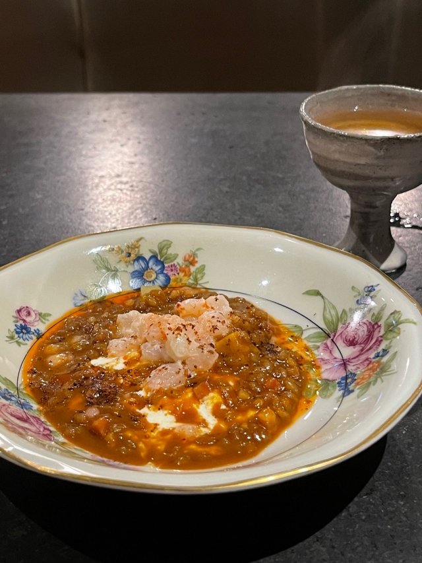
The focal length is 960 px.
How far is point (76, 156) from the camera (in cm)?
75.6
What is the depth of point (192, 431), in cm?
42.2
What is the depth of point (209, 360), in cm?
45.6
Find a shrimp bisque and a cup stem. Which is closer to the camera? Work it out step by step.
Shrimp bisque: at (170, 378), depth: about 44.5 cm
Cup stem: at (372, 231), depth: about 56.4 cm
Depths: 44.5 < 56.4
Closer: shrimp bisque
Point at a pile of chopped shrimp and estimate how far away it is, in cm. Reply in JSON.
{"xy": [173, 340], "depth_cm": 45.7}
